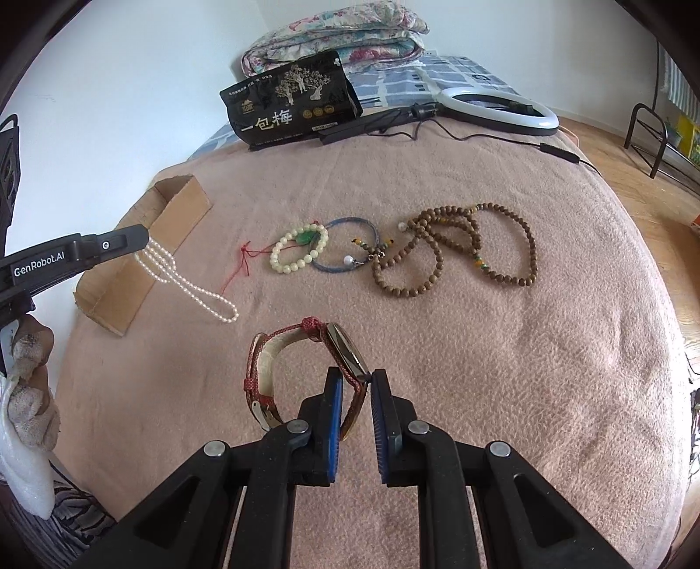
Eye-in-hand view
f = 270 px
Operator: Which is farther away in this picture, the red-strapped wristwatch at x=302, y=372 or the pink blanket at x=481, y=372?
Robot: red-strapped wristwatch
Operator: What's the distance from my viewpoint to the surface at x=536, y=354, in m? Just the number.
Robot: 0.163
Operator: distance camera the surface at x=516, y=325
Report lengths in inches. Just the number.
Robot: 7.0
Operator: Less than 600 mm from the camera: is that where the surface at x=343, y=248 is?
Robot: Yes
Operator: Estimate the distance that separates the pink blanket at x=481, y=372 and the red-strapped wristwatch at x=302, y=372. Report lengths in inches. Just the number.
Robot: 5.2
